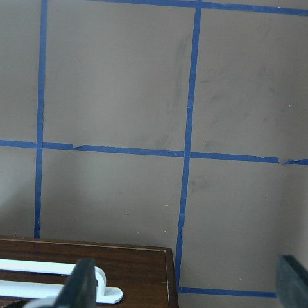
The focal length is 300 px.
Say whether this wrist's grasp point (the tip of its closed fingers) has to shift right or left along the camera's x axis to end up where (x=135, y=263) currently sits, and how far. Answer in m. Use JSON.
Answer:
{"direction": "left", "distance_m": 0.044}

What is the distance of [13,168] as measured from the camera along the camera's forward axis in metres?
0.50

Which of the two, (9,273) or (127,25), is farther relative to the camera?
(127,25)

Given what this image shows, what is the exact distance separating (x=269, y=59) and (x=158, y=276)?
374 mm

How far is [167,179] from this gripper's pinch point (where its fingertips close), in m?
0.34

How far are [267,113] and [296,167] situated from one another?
10.5 centimetres

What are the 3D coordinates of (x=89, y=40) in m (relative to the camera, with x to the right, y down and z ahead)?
(-0.103, -0.182, 0.476)

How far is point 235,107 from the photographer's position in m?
0.48

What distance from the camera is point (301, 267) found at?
13.0 centimetres

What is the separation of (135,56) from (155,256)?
322 millimetres

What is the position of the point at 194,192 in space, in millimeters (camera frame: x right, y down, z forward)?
(69, 65, 499)

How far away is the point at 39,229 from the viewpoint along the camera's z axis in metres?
0.51

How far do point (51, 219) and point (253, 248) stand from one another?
34.9 centimetres

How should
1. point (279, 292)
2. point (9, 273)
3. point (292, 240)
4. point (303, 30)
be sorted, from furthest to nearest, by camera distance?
point (292, 240), point (303, 30), point (9, 273), point (279, 292)

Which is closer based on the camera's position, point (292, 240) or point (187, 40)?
point (187, 40)

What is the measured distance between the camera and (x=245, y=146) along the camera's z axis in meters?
0.49

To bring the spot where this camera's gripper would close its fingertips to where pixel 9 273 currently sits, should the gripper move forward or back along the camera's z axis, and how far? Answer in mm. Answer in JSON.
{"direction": "forward", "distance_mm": 245}

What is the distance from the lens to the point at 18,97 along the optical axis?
48.8 cm

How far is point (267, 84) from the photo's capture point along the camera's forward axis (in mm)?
477

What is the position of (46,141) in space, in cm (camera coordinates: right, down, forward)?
(-17.8, -2.1, 49.5)

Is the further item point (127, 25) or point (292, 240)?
point (292, 240)

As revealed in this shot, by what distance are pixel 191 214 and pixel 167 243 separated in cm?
6.5

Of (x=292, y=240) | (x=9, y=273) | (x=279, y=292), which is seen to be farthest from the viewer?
(x=292, y=240)

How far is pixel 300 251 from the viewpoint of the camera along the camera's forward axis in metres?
0.51

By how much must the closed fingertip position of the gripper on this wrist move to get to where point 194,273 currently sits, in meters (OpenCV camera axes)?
(0.055, 0.148, 0.355)

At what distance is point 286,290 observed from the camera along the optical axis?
131 mm

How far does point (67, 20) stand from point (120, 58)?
0.332 feet
